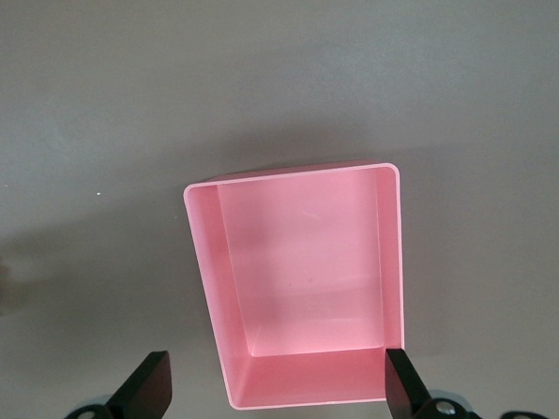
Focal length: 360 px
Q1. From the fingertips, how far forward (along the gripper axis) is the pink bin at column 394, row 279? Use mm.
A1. The pink bin at column 394, row 279 is 298 mm ahead.

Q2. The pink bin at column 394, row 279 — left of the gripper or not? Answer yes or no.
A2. no

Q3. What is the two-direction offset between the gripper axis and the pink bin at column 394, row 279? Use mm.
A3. Shift 132 mm right and 47 mm down.

